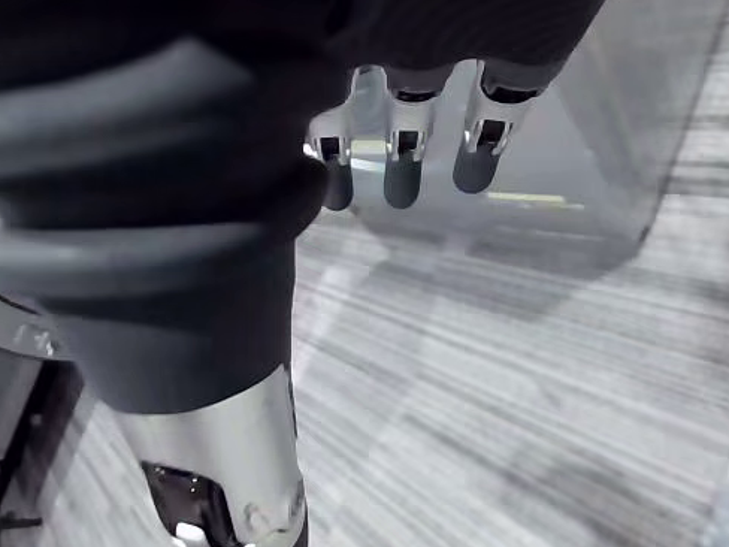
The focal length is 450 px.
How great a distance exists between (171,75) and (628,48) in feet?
1.597

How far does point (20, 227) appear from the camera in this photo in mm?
46

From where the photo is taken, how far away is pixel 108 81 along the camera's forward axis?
39 mm

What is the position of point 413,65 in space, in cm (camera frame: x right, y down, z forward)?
(0.7, -2.9, 6.6)

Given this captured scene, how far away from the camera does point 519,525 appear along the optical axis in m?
0.547

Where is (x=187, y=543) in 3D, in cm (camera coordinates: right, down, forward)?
(-2.6, 4.0, 6.4)

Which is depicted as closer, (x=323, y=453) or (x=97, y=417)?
(x=323, y=453)

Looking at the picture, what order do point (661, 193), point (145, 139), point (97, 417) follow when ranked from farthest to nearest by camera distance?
1. point (97, 417)
2. point (661, 193)
3. point (145, 139)

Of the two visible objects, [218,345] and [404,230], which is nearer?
[218,345]

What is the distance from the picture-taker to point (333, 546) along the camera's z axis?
2.319 feet

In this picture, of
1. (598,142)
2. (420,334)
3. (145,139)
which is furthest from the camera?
(420,334)

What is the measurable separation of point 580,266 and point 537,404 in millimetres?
191

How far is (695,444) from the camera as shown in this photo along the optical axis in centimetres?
46.8

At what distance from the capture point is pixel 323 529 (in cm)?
73.0

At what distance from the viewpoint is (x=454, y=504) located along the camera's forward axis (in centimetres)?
60.7

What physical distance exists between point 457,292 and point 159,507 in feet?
2.218

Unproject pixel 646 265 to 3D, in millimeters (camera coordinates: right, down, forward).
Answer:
(342, -9, 557)

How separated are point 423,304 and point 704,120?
0.432 meters

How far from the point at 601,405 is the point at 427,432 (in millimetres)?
243

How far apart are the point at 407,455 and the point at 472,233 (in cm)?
36.1

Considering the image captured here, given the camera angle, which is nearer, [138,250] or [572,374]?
[138,250]

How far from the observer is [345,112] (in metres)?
0.118

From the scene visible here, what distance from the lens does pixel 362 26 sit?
0.171 ft
